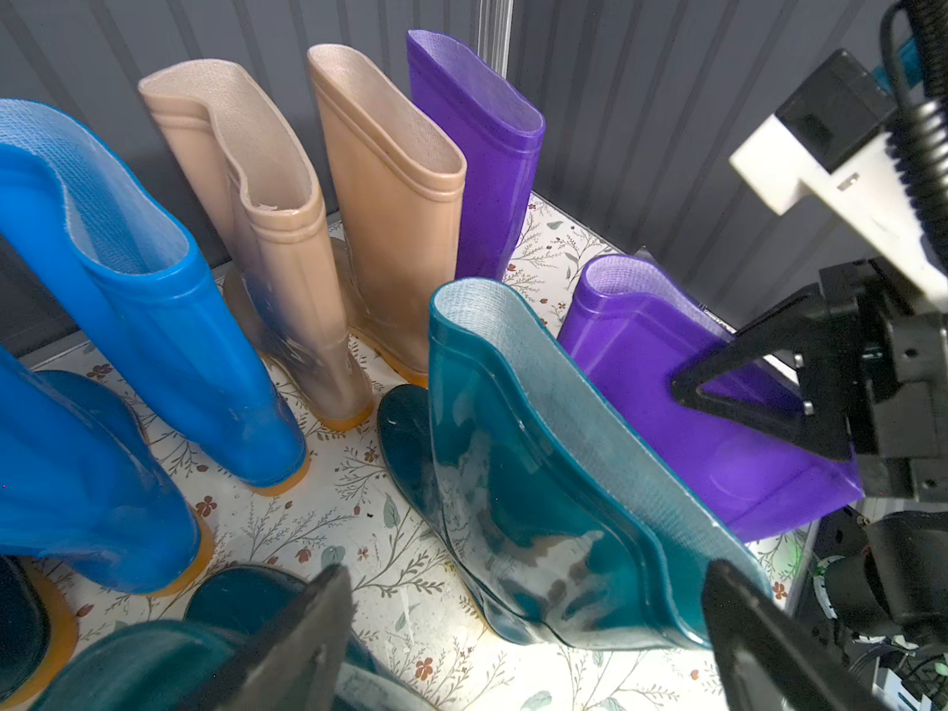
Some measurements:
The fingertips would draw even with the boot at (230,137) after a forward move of 20.2 cm.
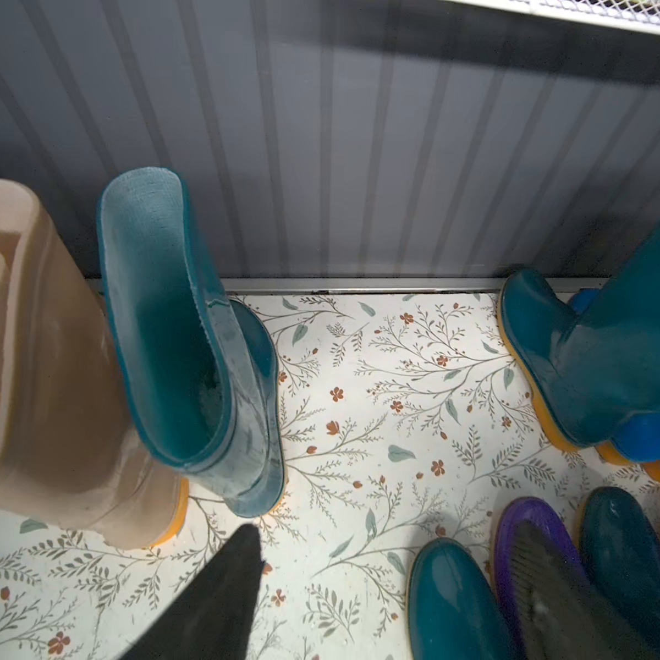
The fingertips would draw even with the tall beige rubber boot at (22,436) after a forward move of 4.7 cm.
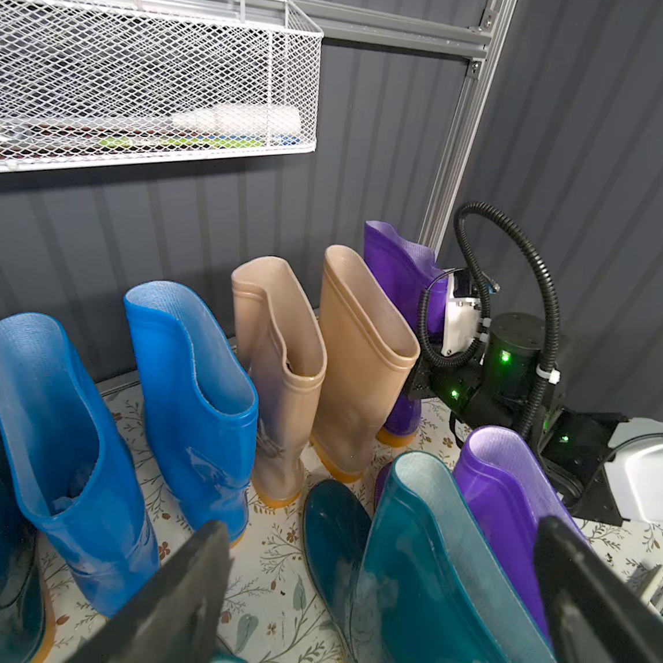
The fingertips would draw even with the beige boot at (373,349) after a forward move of 25.1 cm.
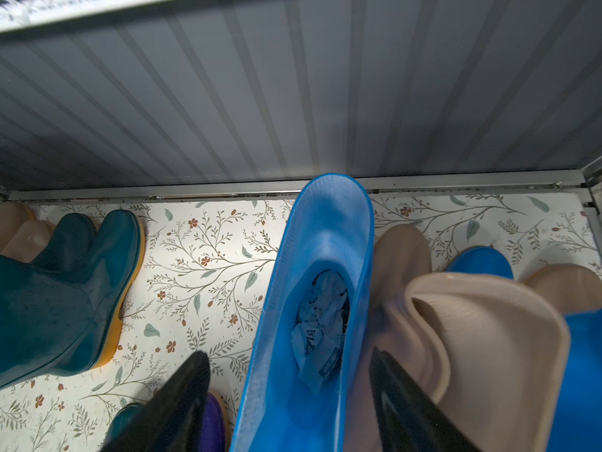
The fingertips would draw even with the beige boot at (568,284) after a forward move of 17.3 cm.
